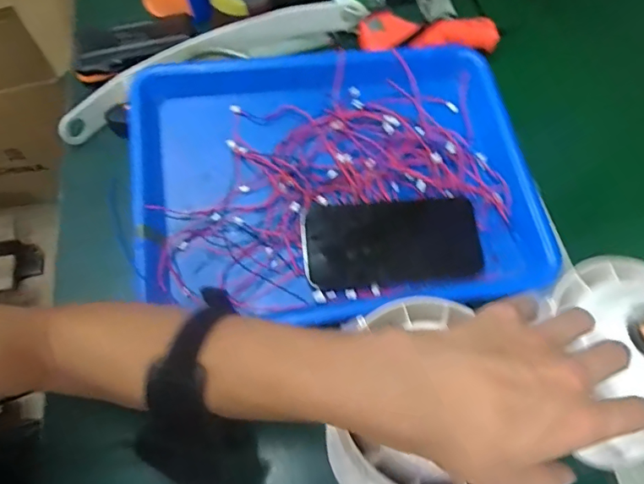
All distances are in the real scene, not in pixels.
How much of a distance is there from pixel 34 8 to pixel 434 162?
3.584 ft

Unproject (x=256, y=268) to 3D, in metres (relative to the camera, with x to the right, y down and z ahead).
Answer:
(-0.054, 0.022, 0.395)

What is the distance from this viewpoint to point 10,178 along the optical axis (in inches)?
44.32

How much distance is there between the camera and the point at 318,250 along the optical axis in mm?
392

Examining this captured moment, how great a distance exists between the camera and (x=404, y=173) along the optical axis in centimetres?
42.3

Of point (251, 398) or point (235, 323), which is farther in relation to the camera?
point (235, 323)

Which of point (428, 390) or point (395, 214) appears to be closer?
point (428, 390)

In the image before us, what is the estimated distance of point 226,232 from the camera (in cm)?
40.9

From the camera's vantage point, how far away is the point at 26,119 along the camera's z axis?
988 millimetres

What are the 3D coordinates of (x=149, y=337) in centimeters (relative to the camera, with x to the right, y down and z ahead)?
(-10.3, 5.6, 28.7)

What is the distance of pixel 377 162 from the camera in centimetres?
42.6

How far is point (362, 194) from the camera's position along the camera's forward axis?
422 millimetres

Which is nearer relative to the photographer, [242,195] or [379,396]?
[379,396]

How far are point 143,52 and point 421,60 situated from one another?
0.277 meters

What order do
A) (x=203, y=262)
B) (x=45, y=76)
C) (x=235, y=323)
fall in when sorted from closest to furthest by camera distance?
(x=235, y=323), (x=203, y=262), (x=45, y=76)

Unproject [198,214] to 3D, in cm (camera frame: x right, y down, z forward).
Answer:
(-10.5, -2.3, 41.0)

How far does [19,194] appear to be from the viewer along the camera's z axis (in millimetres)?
1181

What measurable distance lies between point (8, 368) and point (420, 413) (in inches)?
8.70

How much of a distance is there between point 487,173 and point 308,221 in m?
0.173

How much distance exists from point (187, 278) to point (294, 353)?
0.625 feet

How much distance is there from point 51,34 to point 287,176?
3.407 feet

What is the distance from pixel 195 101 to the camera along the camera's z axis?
447 mm

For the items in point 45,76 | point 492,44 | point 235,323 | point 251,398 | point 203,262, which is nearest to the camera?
point 251,398
